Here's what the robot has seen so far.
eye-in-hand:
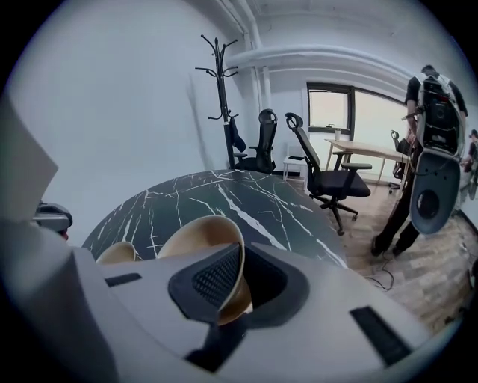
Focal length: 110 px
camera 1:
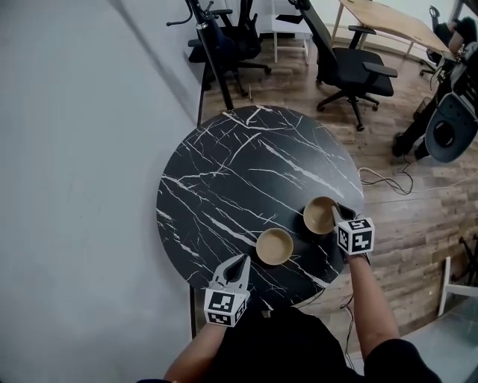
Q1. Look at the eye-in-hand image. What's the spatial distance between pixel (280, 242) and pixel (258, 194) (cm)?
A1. 17.7

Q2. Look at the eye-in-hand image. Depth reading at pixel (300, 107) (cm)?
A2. 154.3

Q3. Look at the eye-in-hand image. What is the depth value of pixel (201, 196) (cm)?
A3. 37.8

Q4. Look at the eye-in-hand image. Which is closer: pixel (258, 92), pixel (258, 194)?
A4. pixel (258, 194)

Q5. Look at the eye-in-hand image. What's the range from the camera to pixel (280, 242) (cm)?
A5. 19.1

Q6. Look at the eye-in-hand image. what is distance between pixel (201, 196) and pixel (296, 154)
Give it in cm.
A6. 196.8

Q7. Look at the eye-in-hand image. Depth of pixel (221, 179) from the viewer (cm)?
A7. 48.5

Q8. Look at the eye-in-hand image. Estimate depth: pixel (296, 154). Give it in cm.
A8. 186.4

